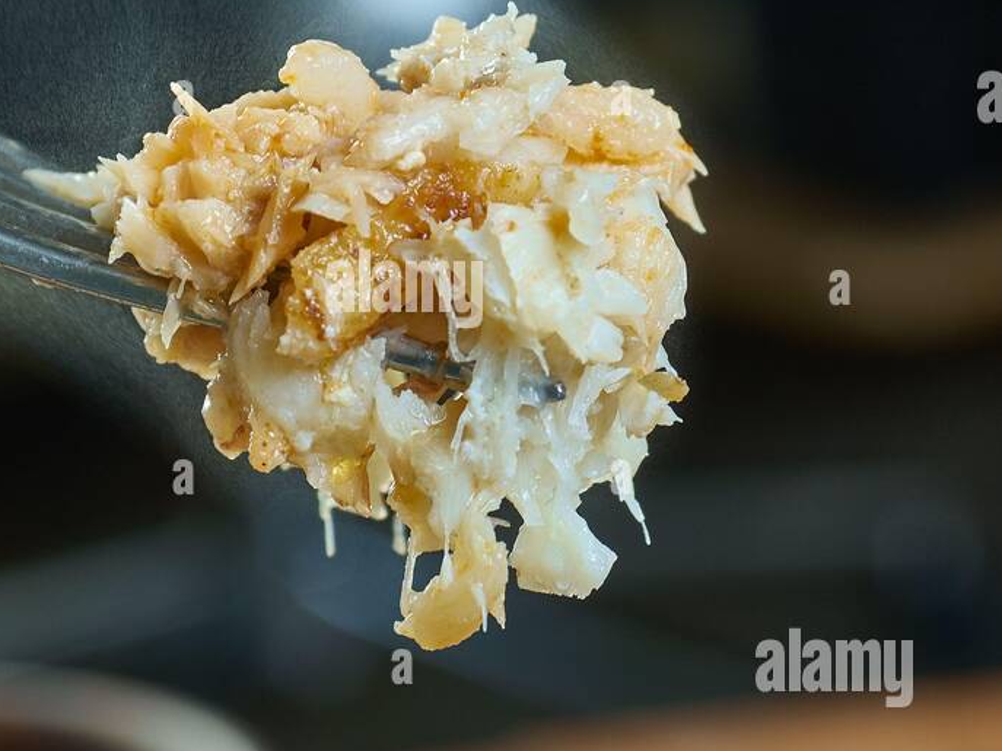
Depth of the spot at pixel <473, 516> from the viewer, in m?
About 0.141 meters.
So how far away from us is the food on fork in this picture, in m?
Its depth is about 0.134 meters.
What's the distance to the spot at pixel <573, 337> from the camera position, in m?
0.133 meters from the camera.
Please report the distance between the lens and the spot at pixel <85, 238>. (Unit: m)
0.138 meters from the camera.
